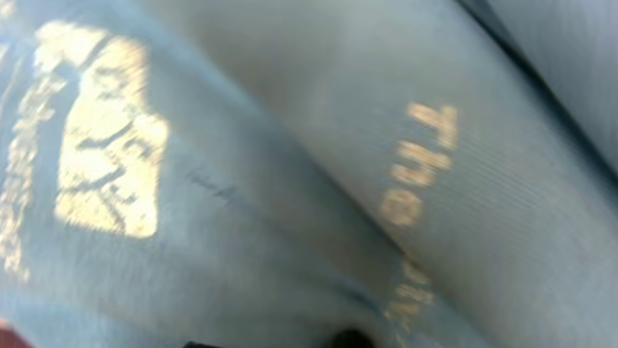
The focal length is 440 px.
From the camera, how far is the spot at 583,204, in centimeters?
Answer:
About 10.5 cm.
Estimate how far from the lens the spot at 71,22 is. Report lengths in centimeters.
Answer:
About 9.7 cm.
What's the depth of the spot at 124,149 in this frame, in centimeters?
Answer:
About 9.2 cm.
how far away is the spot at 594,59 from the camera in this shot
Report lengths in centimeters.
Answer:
About 10.6 cm.
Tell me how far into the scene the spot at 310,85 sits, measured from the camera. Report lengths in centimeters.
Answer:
About 10.1 cm.
